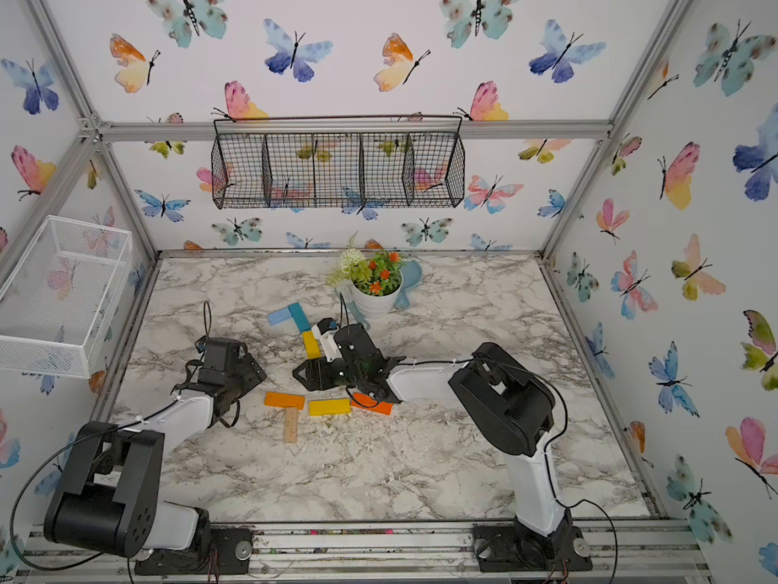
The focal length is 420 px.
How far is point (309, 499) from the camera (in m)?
0.819
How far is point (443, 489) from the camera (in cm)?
82.7
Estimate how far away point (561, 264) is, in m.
1.221
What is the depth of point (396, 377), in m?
0.712
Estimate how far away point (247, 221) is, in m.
1.198
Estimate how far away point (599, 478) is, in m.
0.840
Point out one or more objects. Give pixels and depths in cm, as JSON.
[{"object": "orange block", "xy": [271, 398], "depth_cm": 93.8}, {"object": "white flower pot", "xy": [377, 307], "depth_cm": 103.6}, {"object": "artificial green orange plant", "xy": [380, 275], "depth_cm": 98.4}, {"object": "aluminium base rail", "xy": [532, 551], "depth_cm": 65.2}, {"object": "natural wood block", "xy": [290, 433], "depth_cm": 88.3}]
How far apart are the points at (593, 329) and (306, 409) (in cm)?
76.3
